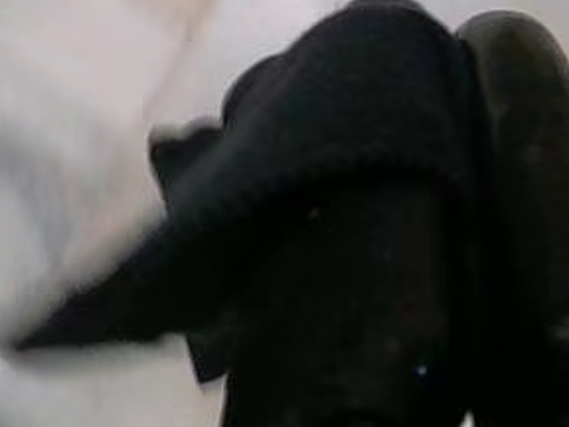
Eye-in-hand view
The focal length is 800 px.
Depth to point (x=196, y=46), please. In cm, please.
72.2

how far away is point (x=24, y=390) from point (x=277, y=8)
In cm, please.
39.6

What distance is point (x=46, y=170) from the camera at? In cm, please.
71.1

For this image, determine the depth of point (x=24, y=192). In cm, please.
70.9

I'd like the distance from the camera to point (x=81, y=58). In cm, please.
72.6

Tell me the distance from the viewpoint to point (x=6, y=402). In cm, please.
68.5

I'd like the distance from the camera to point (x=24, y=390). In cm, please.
68.5

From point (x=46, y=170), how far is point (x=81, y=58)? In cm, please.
10.8

